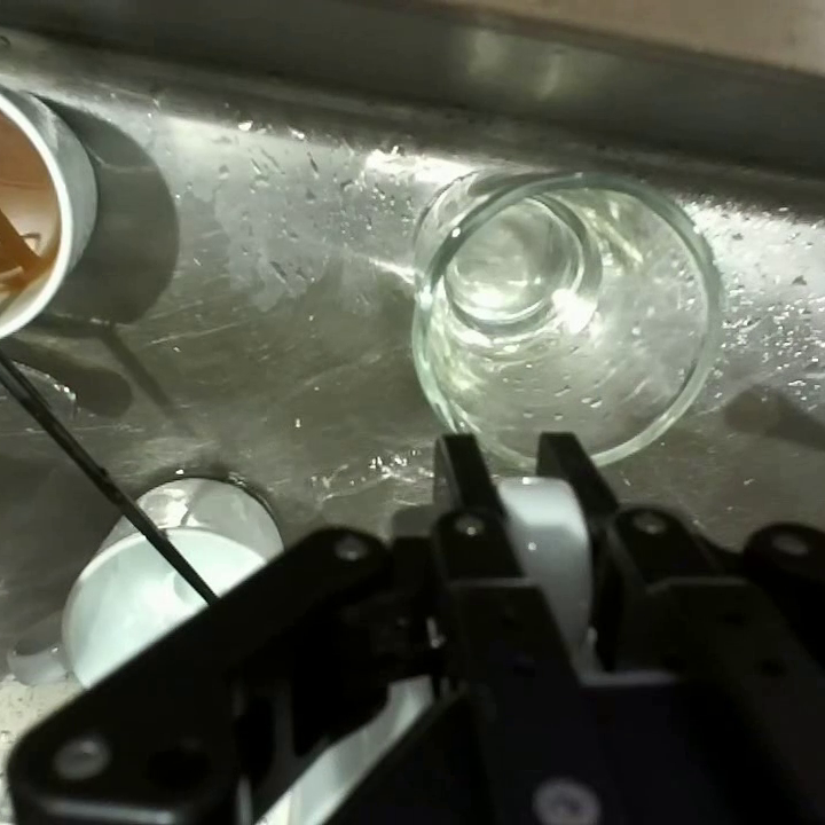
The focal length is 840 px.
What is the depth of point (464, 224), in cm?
22.3
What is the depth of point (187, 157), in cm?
32.5
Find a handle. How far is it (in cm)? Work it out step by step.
Location: (34, 657)
Opposite edges: (33, 627), (40, 684)
Apparent size = √((40 − 33)² + (684 − 627)²) = 57 px
Physical size ≈ 2.3 cm
Depth = focal length × physical size / apparent size = 840 × 2.3 / 57 = 33.9 cm
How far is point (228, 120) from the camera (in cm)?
32.0
